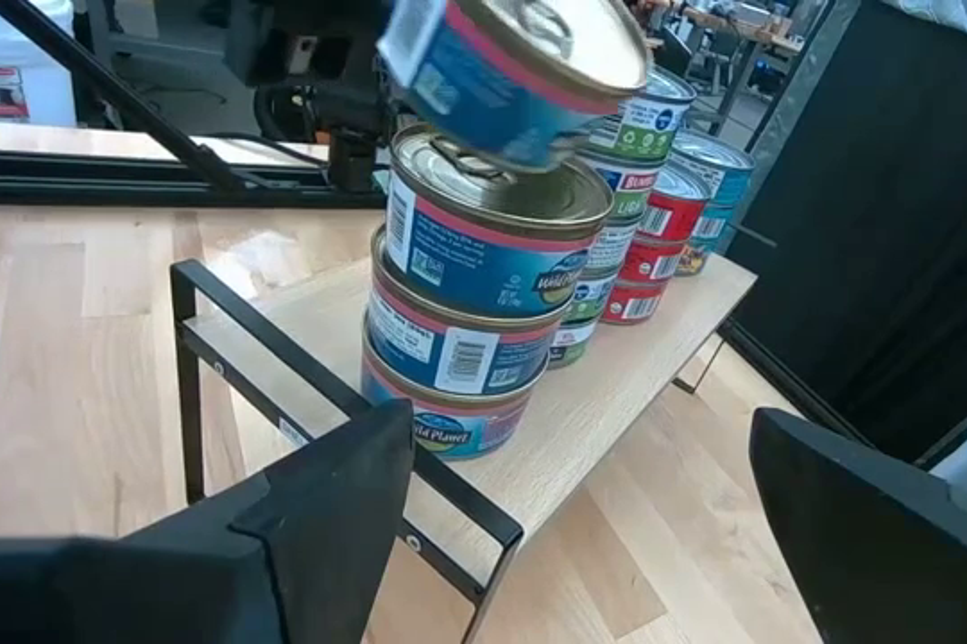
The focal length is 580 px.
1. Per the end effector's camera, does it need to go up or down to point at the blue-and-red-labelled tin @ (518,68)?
The gripper should go up.
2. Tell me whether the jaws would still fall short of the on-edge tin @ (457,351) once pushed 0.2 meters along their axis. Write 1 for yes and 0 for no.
0
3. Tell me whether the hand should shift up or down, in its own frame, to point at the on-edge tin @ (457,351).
In the tool frame, pointing straight at the on-edge tin @ (457,351) requires the gripper to move down.
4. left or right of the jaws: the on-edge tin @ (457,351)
I'm going with left.
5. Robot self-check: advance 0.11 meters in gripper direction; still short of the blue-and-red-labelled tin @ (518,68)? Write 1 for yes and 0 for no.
0
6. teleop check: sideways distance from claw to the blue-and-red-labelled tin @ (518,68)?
Roughly 0.015 meters to the left for the blue-and-red-labelled tin @ (518,68).
